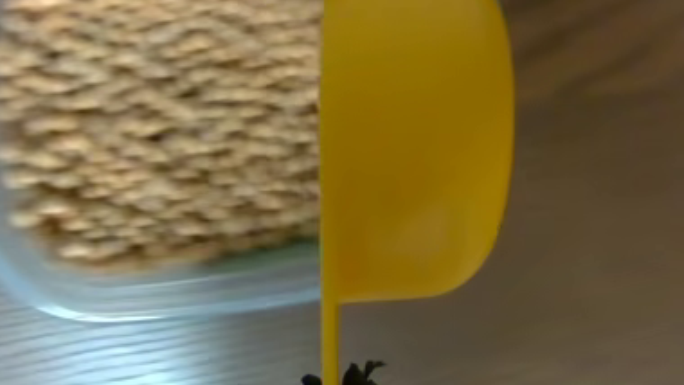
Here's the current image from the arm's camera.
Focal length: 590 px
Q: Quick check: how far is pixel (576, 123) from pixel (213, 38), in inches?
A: 6.9
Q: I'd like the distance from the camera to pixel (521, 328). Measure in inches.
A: 11.9
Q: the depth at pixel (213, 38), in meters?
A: 0.191
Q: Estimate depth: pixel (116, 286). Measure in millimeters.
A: 180
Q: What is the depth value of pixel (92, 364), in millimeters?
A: 251
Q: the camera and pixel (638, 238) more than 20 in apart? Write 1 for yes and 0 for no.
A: 0
